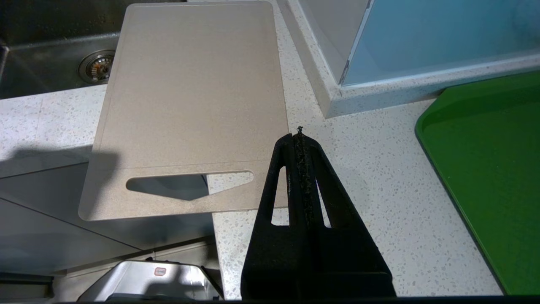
1. Give the depth of pixel (323, 107) relative to the camera. (in cm)
Depth: 37.9 centimeters.
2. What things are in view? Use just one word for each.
Sink, drain, board, counter, tray, gripper
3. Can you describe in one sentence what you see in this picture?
My black gripper is over a speckled white counter with a beige cutting board beside a metal sink and a green tray on the right.
4. Which one is closer to the lens, pixel (67, 147) or pixel (206, 249), in this image?
Pixel (67, 147) is closest.
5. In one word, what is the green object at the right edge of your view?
Tray
6. Which of pixel (14, 201) and the green board near (489, 177) is at the front, depth-wise?
Going with the green board near (489, 177).
7. How far is the green board near (489, 177) from pixel (323, 107)? (in cm)
My estimate is 23.9 centimeters.
